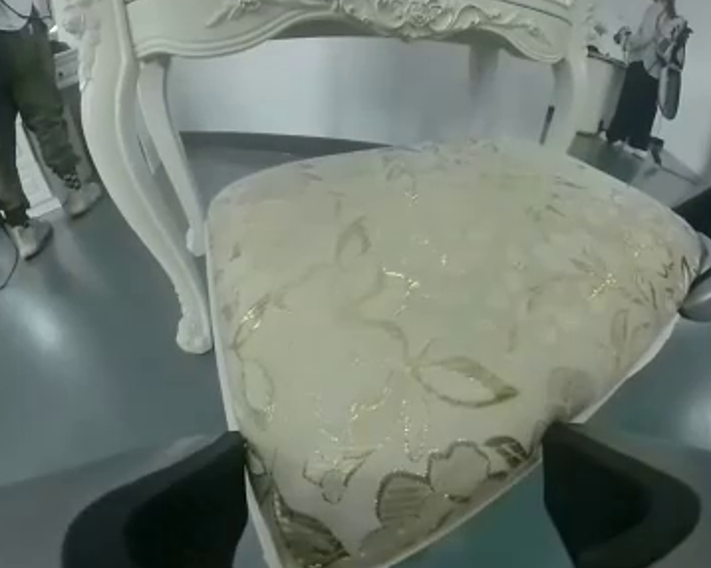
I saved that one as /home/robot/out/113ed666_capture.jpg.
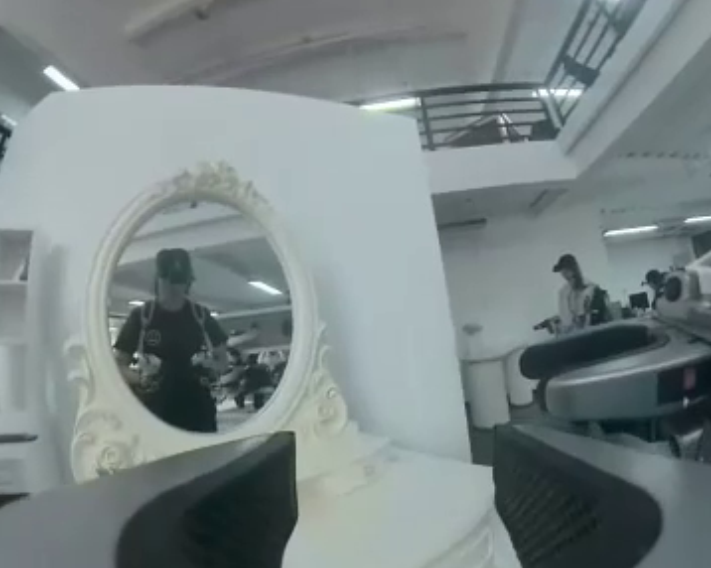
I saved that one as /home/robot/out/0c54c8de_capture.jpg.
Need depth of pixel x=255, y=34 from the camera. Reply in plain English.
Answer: The z-distance from the camera to pixel x=255, y=34 is 397 cm.
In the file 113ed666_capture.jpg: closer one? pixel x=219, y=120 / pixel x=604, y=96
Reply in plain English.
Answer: For pixel x=219, y=120 versus pixel x=604, y=96, closer to the camera is pixel x=219, y=120.
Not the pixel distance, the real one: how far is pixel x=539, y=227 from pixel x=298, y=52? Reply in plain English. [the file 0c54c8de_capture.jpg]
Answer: As the crow flies, pixel x=539, y=227 to pixel x=298, y=52 is 486 cm.
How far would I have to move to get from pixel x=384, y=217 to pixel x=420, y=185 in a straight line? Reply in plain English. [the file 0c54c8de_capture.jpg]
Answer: A string stretched from pixel x=384, y=217 to pixel x=420, y=185 would measure 21 cm.
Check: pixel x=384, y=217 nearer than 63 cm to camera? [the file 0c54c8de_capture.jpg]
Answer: No.
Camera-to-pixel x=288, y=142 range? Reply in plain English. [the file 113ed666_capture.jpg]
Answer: Relative to the camera, pixel x=288, y=142 sits at a depth of 151 cm.
